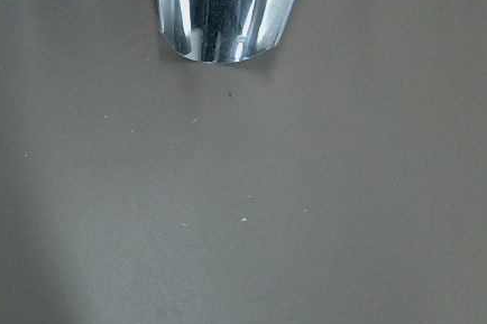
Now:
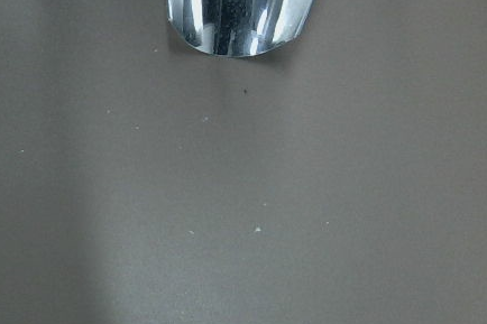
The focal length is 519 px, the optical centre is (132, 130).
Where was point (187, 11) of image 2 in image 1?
[177, 21]
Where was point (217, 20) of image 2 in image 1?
[203, 30]
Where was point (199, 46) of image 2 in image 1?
[187, 54]
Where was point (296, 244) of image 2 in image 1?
[279, 233]
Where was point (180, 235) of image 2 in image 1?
[173, 228]
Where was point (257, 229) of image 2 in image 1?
[243, 219]
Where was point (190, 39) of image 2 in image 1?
[179, 48]
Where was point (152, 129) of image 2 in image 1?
[145, 131]
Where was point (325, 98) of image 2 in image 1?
[302, 99]
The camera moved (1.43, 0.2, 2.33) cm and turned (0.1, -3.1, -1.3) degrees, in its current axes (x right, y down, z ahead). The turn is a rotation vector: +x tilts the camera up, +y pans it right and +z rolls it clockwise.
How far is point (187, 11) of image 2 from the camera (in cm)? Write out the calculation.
In image 1: (177, 21)
Lens distortion: small
Corrected for the turn = (177, 21) rotated by (-0.1, 3.1, 1.3) degrees = (208, 23)
Disparity in x = 208 - 187 = 21 px
Pixels from centre = 208 - 132 = 76 px
Depth = (focal length * move right - pixels from centre * move ahead) / disparity = (519 * 1.43 - 76 * 2.33) / 21 = (742.17 - 177.08) / 21 = 565.09 / 21 = 26.9 cm
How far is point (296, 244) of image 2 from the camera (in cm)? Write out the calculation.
In image 1: (279, 233)
Lens distortion: small
Corrected for the turn = (279, 233) rotated by (-0.1, 3.1, 1.3) degrees = (307, 239)
Disparity in x = 307 - 296 = 11 px
Pixels from centre = 307 - 132 = 175 px
Depth = (focal length * move right - pixels from centre * move ahead) / disparity = (519 * 1.43 - 175 * 2.33) / 11 = (742.17 - 407.75) / 11 = 334.42 / 11 = 30.4 cm
